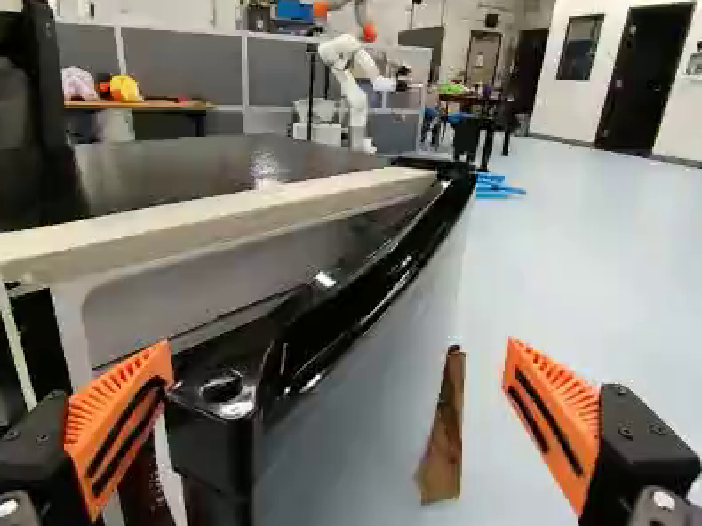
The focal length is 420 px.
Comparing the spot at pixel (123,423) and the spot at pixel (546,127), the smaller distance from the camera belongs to the spot at pixel (123,423).
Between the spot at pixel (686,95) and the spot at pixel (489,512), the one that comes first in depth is the spot at pixel (489,512).
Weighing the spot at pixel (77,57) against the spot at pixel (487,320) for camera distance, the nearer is the spot at pixel (487,320).
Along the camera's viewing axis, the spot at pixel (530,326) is 1.80 meters out.
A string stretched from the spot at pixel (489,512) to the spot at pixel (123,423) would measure 1.08 meters.
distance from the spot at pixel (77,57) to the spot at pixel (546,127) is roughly 6.88 meters
